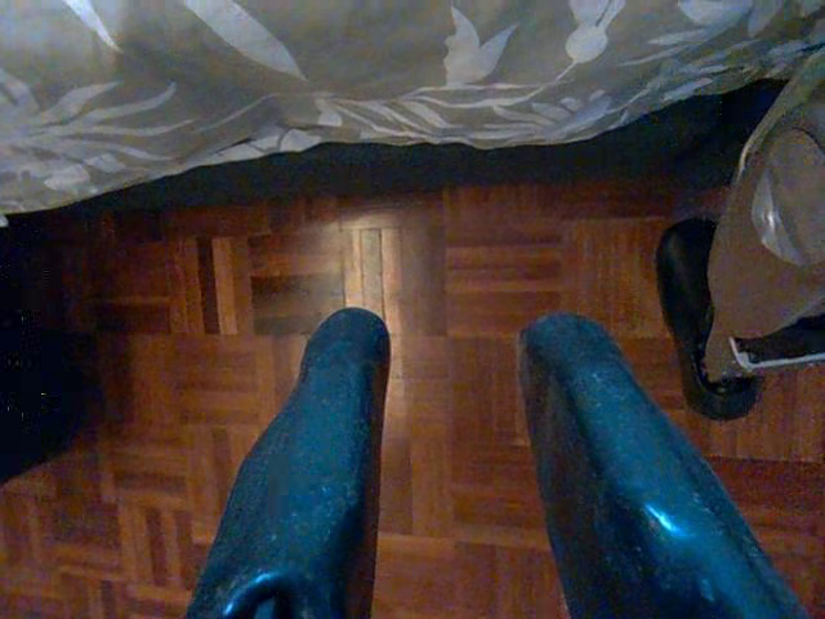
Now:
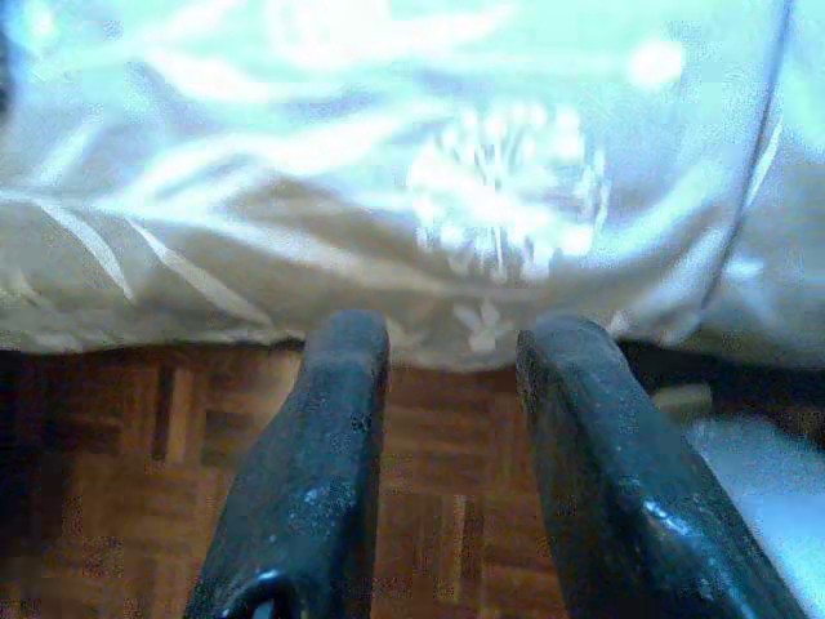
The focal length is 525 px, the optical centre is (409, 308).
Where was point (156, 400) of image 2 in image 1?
[199, 273]
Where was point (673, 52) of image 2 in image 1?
out of view
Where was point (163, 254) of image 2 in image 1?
out of view
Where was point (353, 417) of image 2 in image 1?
on the gripper
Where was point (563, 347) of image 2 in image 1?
on the gripper
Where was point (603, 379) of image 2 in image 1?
on the gripper
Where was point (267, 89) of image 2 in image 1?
out of view
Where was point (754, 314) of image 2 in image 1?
out of view
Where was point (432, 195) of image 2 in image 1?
out of view
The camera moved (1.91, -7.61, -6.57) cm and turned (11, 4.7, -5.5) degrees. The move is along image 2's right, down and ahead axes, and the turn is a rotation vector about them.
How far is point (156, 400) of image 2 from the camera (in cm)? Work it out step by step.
Match in image 1: (199, 273)
Lens distortion: small
Without the rotation = (199, 273) rotated by (-11, -4.7, 5.5) degrees = (146, 352)
Disparity in y = 352 - 400 = -48 px
Pixels from centre = 352 - 308 = 44 px
Depth = (focal length * move down - pixels from centre * move ahead) / disparity = (525 * (-7.61) - 44 * (-6.57)) / (-48) = (-3995.25 - (-289.08)) / (-48) = -3706.17 / (-48) = 77.2 cm
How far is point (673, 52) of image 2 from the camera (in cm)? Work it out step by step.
Match in image 1: out of view, so can't triangulate
Depth by eye ≈ 21.5 cm
